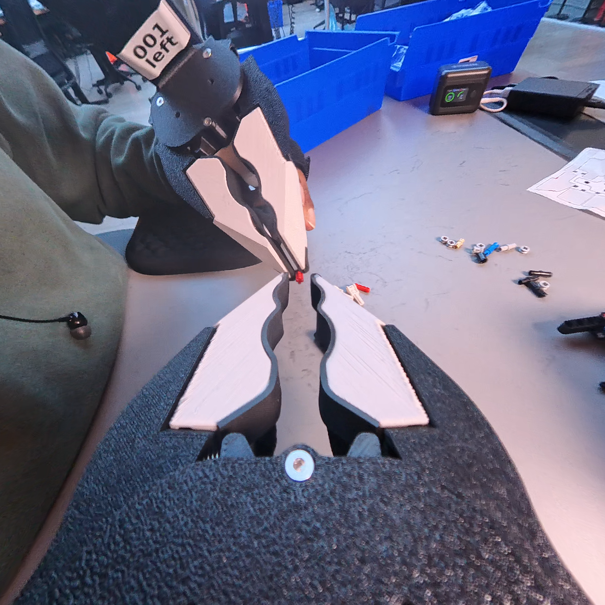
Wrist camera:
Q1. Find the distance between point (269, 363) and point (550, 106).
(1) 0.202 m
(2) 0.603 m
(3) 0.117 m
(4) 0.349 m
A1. 2

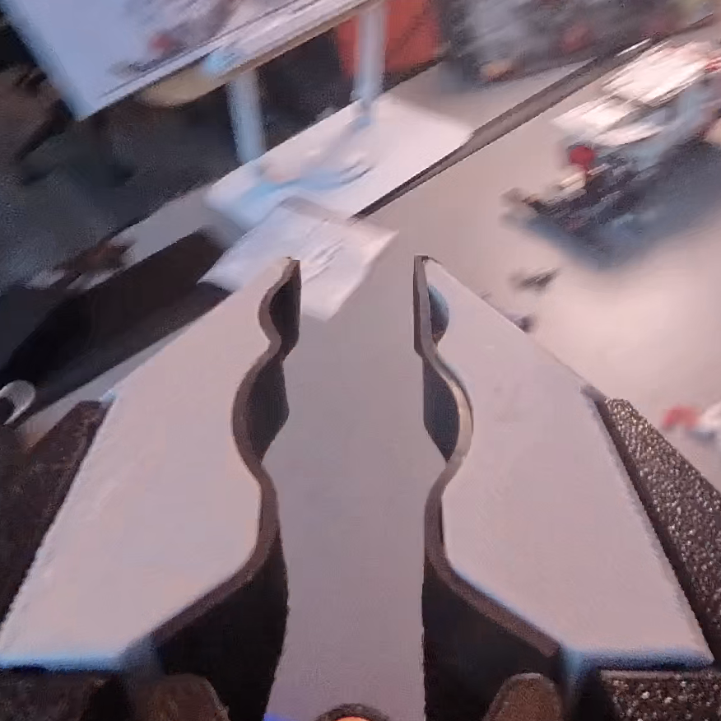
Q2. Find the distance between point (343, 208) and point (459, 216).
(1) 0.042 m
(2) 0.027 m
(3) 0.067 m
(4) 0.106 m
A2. 4

